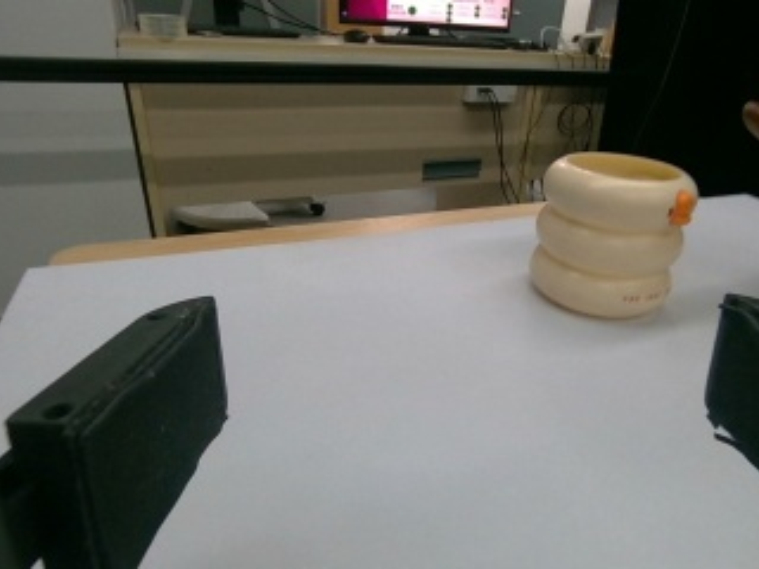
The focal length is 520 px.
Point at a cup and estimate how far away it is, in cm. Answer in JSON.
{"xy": [622, 195], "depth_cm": 32.4}
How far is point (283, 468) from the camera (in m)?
0.229
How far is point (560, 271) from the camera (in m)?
0.364
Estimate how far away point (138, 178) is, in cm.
130.8
